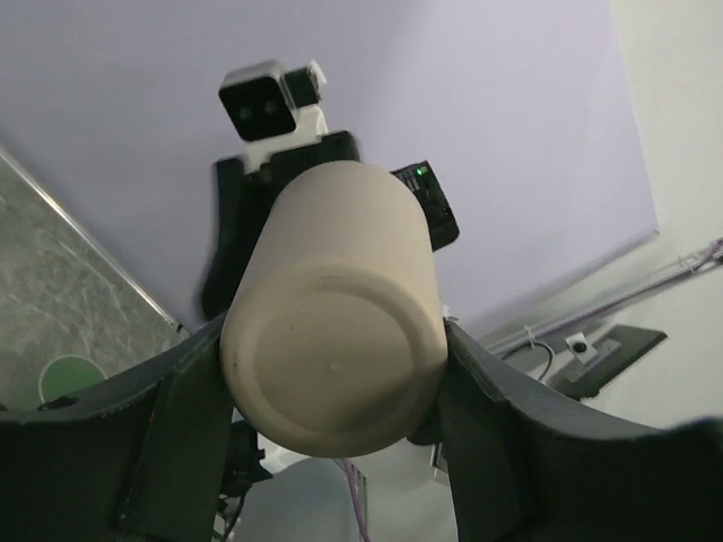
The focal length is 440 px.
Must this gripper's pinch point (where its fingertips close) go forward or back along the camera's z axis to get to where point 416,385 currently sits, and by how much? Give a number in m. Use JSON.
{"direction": "back", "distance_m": 0.032}

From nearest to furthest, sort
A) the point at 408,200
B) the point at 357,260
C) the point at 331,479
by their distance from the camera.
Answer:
the point at 357,260
the point at 408,200
the point at 331,479

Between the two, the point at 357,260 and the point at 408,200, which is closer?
the point at 357,260

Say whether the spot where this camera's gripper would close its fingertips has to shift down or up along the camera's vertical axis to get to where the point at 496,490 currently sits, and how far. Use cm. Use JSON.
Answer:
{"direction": "down", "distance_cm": 2.1}

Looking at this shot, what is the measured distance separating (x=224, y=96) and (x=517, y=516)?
0.918 ft

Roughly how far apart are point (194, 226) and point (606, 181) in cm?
74.8

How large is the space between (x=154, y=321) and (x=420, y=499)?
93.7cm

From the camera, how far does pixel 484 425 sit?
87 mm

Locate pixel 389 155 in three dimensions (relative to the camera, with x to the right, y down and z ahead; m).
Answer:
(0.049, -0.199, 0.742)

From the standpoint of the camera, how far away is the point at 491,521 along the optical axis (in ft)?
0.271

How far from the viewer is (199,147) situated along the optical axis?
2.314 ft

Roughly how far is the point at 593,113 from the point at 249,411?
32.24 inches

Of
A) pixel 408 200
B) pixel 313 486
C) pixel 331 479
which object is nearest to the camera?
pixel 408 200

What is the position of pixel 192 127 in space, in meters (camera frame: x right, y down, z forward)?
(-0.263, -0.231, 0.690)

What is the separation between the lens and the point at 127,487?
0.236 ft

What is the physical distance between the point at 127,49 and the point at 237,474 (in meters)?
0.619

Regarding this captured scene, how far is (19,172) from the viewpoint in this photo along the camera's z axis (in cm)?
65.5

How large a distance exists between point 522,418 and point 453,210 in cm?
76.0

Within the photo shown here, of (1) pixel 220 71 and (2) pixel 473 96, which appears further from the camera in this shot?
(2) pixel 473 96

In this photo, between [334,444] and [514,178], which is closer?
[334,444]

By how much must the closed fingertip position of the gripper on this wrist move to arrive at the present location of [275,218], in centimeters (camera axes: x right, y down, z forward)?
(-2.3, -3.6, 0.0)

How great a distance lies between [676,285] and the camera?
0.823 m

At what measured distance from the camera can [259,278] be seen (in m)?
0.111

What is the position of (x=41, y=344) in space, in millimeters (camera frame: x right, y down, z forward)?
(-404, 90, 554)

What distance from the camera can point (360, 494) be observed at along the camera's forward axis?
115.7cm

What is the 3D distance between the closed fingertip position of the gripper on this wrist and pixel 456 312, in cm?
79.3

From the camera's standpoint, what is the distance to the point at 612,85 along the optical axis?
727 millimetres
